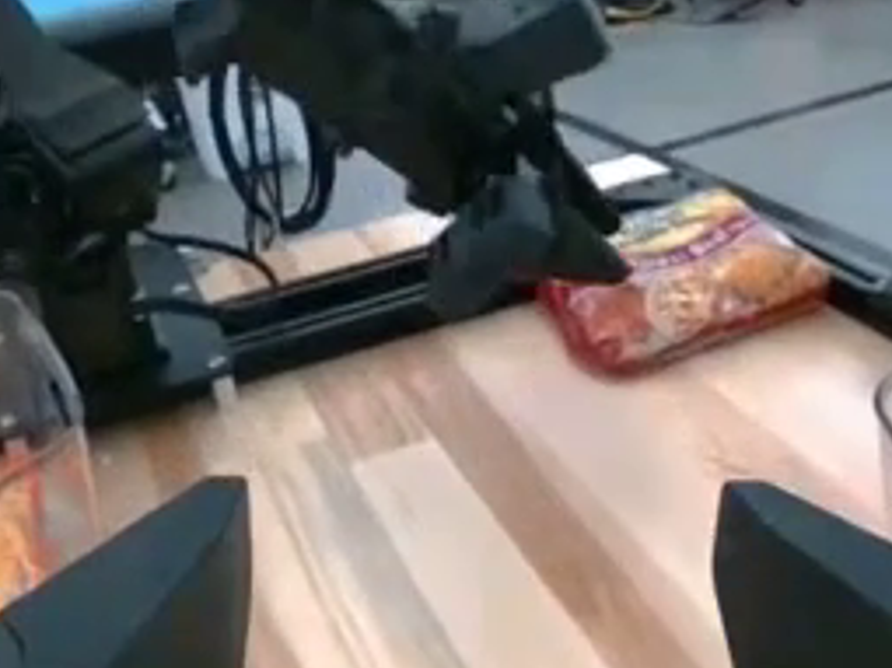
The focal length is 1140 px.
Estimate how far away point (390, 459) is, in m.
0.54
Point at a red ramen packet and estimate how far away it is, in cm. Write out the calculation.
Location: (729, 278)
Opposite edges: (557, 323), (786, 237)
Apparent span = √((786 − 557)² + (323 − 237)²) = 245 px
Actual span ≈ 12.7 cm
Distance = focal length × actual span / apparent span = 1140 × 12.7 / 245 = 59.1 cm
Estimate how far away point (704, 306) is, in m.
0.58
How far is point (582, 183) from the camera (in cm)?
51.4
